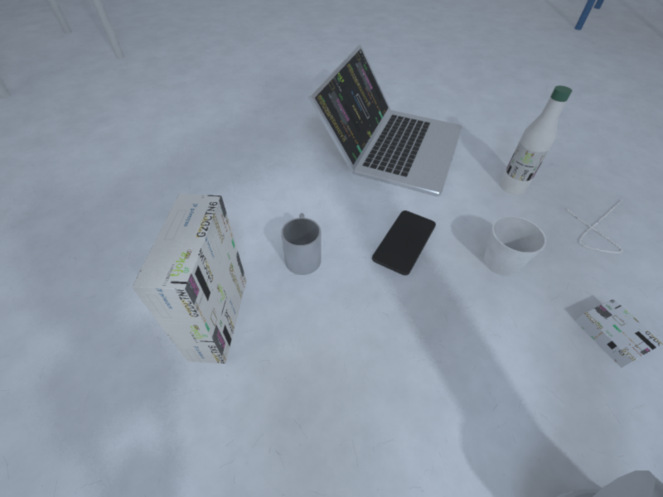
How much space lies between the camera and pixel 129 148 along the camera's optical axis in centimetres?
90.1

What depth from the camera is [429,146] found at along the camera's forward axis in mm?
908

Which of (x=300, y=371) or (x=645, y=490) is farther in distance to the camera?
(x=300, y=371)

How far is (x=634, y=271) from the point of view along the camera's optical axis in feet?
2.19

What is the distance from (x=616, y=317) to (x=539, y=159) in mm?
342

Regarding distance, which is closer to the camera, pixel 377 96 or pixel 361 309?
pixel 361 309

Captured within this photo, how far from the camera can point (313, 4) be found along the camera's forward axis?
1696 mm

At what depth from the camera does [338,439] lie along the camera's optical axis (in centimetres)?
47.3

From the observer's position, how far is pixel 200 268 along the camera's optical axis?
0.42m

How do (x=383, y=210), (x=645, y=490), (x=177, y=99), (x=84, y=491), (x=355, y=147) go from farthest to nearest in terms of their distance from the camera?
(x=177, y=99) → (x=355, y=147) → (x=383, y=210) → (x=84, y=491) → (x=645, y=490)

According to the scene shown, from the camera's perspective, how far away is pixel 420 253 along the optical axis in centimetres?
68.0

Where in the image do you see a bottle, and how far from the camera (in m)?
(534,144), 0.710 m

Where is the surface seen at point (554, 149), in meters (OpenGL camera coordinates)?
(0.592, 0.263, -0.927)

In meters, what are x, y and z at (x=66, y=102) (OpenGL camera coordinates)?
(-0.795, 0.439, -1.050)

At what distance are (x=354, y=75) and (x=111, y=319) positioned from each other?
30.01 inches

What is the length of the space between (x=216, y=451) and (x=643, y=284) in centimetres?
77.9

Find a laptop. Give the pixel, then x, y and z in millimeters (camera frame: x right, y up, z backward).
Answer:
(383, 130), at (141, 321, -951)

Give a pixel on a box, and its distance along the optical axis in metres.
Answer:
[195,278], 0.407 metres

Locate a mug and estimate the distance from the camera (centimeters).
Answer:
[302, 254], 60.4 centimeters

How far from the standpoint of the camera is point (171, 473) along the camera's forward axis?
0.45 m

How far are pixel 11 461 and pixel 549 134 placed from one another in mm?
1013
